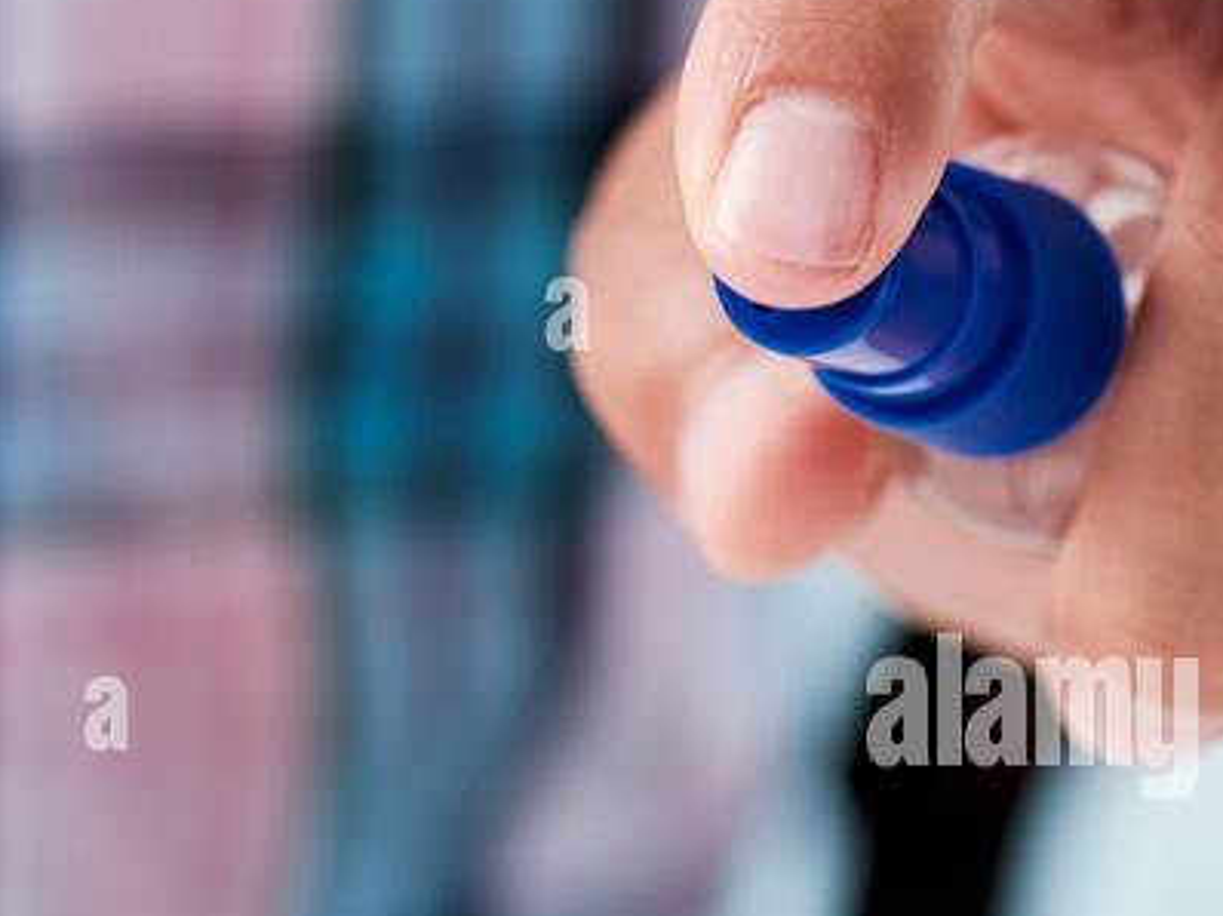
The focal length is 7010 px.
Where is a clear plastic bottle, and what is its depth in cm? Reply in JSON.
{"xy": [994, 327], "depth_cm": 50.5}
